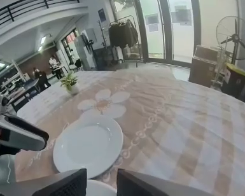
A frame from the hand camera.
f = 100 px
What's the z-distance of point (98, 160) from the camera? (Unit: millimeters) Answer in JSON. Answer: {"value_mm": 133}
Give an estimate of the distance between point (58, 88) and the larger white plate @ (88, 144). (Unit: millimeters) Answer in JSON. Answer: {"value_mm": 519}
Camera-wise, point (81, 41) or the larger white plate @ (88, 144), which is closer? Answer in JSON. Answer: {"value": "larger white plate @ (88, 144)"}
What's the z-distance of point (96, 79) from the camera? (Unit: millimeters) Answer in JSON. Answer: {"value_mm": 495}
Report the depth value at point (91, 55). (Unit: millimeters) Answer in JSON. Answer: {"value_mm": 3589}
